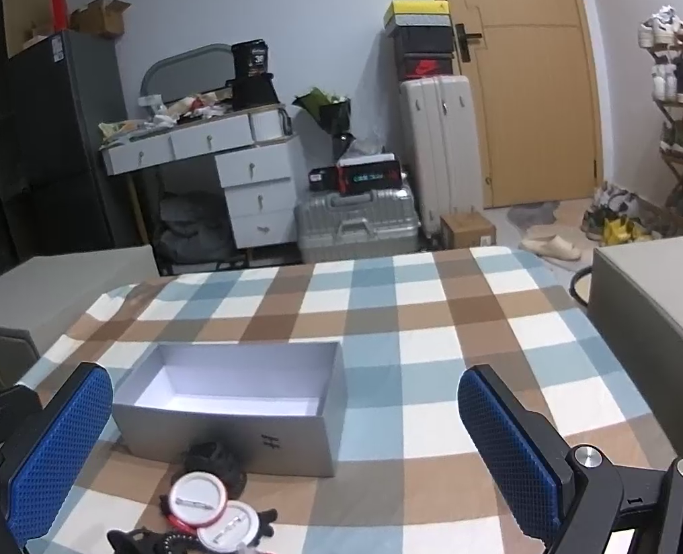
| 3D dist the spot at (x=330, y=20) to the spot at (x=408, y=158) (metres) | 0.87 |
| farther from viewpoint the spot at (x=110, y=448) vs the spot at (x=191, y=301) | spot at (x=191, y=301) |
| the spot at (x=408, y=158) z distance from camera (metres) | 1.85 |
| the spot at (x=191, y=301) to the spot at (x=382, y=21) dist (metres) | 1.92 |
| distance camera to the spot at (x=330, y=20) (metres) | 1.89 |
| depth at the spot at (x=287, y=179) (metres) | 1.81 |
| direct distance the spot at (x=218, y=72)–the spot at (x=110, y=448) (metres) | 2.12 |
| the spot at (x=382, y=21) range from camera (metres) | 1.88 |
